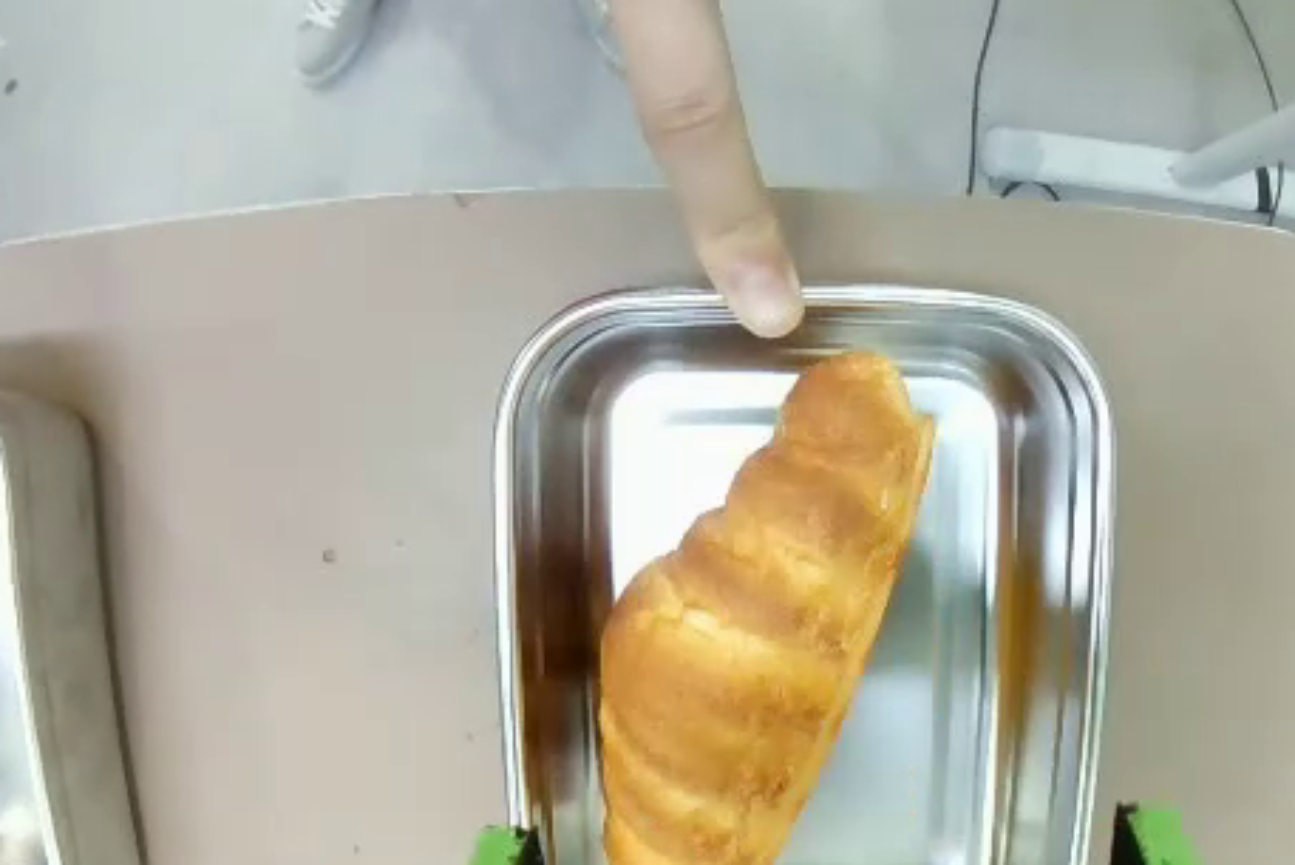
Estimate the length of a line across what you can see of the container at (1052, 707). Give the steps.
True span: about 12.6 cm
Edge pixels: (500, 687), (1106, 687)
Span in pixels = 1106 - 500 = 606 px
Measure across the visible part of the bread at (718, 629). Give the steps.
True span: about 4.9 cm
Edge pixels: (628, 589), (853, 689)
Span in pixels = sqrt((853 - 628)^2 + (689 - 589)^2) = 246 px
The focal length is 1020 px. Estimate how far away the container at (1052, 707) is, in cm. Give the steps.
Depth = focal length * true span / span in pixels = 1020 * 12.6 / 606 = 21.2 cm
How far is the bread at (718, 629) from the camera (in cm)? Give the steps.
Depth = focal length * true span / span in pixels = 1020 * 4.9 / 246 = 20.3 cm
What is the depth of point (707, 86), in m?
0.168
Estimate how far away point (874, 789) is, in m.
0.270
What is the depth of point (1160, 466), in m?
0.257
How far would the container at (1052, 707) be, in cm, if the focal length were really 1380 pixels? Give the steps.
Depth = focal length * true span / span in pixels = 1380 * 12.6 / 606 = 28.7 cm
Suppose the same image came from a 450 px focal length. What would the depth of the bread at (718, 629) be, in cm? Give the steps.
Depth = focal length * true span / span in pixels = 450 * 4.9 / 246 = 9.0 cm
